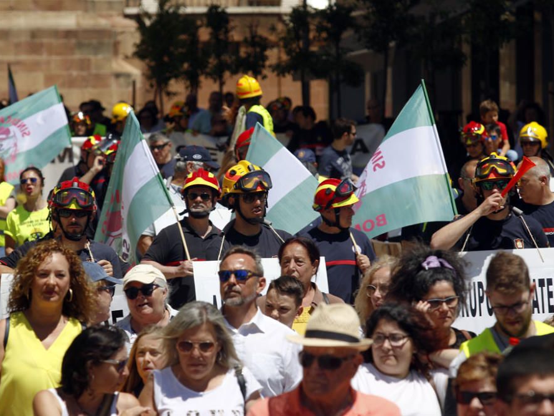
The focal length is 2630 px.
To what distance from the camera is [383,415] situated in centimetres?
1070

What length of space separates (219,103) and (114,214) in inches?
702

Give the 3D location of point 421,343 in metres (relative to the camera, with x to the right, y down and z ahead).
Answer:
(0.67, 0.63, 12.11)

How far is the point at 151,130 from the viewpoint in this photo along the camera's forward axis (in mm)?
37276

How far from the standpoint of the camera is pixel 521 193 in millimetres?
18474

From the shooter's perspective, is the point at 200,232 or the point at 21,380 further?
the point at 200,232

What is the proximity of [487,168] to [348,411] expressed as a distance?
6.85m

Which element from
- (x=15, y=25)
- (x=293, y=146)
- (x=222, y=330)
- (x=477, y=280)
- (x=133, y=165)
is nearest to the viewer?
(x=222, y=330)

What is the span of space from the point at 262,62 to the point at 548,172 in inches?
1271

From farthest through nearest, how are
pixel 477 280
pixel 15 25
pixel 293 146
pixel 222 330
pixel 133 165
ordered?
pixel 15 25, pixel 293 146, pixel 133 165, pixel 477 280, pixel 222 330

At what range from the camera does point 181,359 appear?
472 inches

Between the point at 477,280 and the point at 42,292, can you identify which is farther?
the point at 477,280

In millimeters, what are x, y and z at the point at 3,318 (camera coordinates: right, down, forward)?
(-1513, 610, 14542)

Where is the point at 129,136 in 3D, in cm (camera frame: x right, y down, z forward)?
(-116, -56, 2081)

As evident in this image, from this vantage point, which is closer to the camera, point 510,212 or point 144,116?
point 510,212

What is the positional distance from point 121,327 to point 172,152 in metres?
19.7

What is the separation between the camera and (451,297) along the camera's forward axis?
12.9 m

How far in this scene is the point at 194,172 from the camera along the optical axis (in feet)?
61.6

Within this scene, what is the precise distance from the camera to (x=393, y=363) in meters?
11.8

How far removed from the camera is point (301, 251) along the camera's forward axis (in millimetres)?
16204

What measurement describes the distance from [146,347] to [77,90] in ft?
148

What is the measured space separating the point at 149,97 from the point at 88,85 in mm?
3612

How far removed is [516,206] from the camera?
1863 cm
